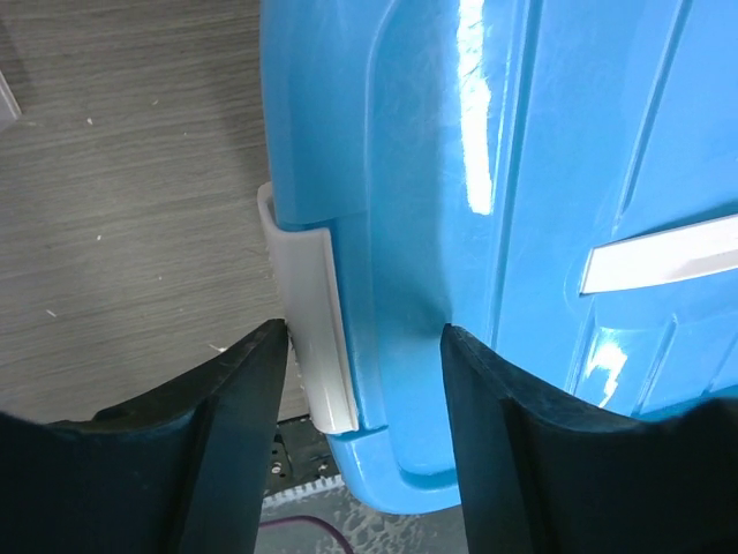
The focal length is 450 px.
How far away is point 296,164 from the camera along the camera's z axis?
0.10 meters

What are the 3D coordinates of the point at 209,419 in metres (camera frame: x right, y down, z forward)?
(-0.027, 0.024, 0.076)

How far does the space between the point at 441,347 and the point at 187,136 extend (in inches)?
8.07

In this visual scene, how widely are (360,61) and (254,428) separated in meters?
0.09

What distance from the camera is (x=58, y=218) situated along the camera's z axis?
0.894 feet

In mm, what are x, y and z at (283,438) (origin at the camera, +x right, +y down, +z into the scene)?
(-84, 155, 440)

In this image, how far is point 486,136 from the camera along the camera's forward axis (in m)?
0.12

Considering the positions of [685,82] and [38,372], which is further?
[38,372]

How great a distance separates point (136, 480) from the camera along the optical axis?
55 mm

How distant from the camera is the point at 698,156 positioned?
139mm

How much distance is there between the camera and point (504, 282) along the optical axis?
0.15 m

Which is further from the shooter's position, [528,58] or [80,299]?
[80,299]

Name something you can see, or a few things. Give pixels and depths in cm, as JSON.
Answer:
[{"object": "blue lid", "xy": [484, 173], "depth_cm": 12.3}, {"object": "white latch", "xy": [311, 336], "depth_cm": 13.4}]

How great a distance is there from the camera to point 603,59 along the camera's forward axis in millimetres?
111

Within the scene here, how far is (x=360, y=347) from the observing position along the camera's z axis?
14.0cm

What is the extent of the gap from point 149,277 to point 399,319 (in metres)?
0.23

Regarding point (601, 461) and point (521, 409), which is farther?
point (521, 409)

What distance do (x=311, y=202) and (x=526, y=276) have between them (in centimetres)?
7.9
